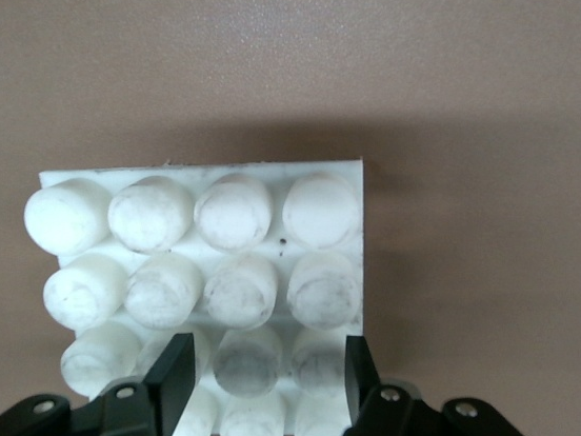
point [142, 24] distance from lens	5.8 inches.
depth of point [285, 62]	5.8 inches.
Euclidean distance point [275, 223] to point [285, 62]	2.3 inches.
